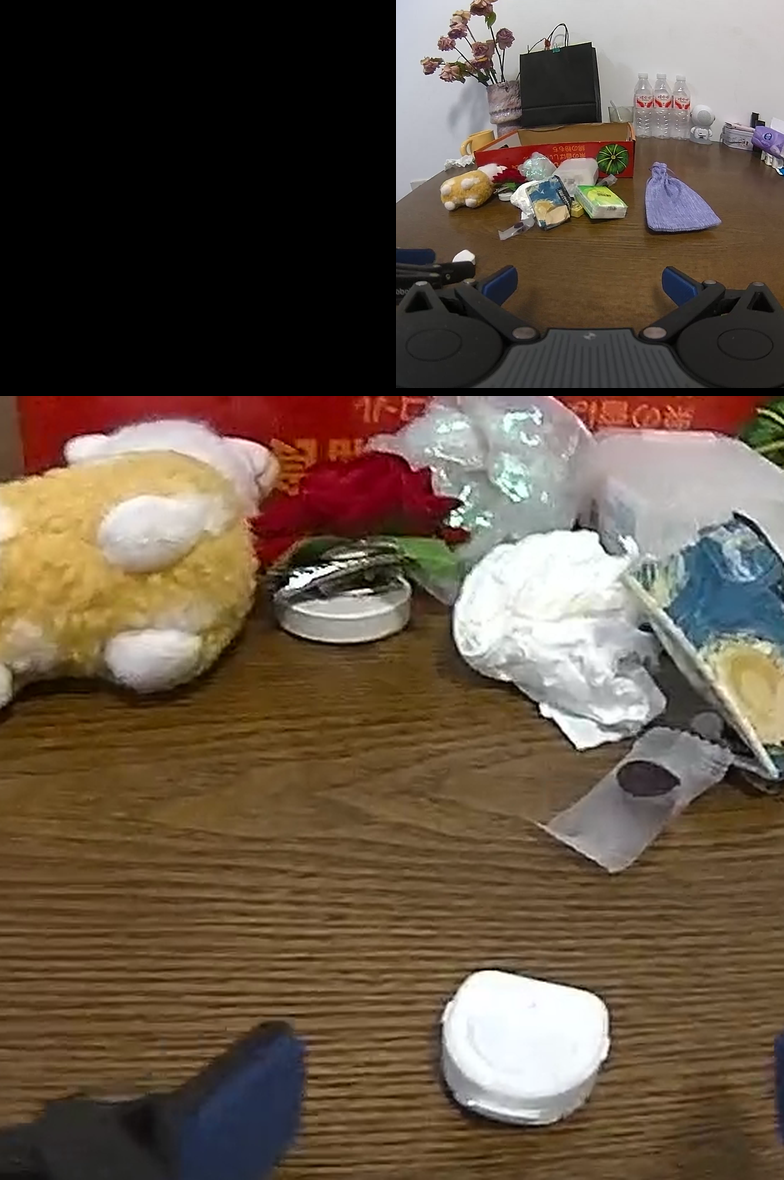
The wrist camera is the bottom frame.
Width-wise, the small white case at [522, 1046] comes in at 1.1 inches.
The small white case at [522, 1046] appears at a camera distance of 6.8 inches.
